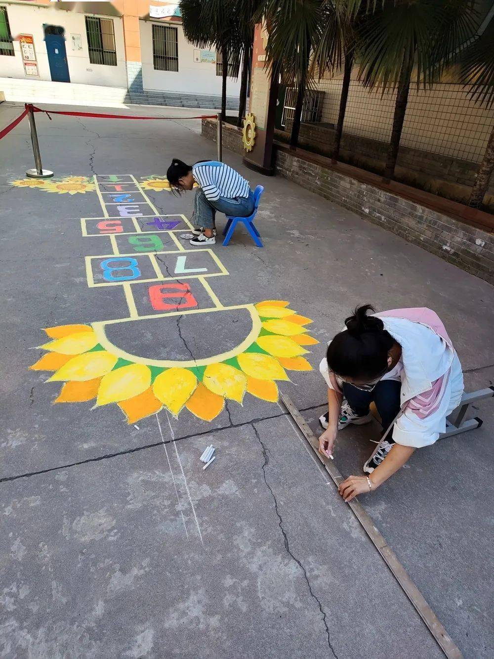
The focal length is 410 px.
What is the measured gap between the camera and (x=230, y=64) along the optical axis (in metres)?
8.79

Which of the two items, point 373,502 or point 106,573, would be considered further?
point 373,502

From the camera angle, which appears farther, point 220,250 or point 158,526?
point 220,250

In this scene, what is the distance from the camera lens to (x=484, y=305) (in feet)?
11.9

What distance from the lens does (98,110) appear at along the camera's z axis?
48.4 ft

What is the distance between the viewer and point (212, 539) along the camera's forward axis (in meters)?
1.64

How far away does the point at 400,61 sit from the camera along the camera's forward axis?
3.89 m

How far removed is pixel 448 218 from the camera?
14.4 ft

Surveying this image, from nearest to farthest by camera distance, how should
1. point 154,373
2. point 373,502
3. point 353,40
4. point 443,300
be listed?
point 373,502, point 154,373, point 443,300, point 353,40

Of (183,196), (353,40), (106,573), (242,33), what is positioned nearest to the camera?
(106,573)

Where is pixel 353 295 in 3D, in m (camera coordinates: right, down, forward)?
(0.93, -0.30, 3.61)

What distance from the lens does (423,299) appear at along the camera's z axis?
3650mm

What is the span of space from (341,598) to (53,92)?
20830mm

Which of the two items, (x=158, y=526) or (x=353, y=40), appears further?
(x=353, y=40)

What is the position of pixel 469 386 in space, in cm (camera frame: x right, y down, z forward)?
(141, 36, 262)

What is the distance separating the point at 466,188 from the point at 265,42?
421 centimetres

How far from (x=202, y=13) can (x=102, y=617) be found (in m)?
9.58

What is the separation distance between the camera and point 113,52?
60.8 feet

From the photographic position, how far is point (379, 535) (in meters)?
1.69

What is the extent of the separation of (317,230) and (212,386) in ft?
10.8

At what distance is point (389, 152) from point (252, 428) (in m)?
4.55

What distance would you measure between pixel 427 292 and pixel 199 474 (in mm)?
2834

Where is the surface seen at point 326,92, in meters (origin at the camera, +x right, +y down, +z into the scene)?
(1.88, -5.58, 9.73)
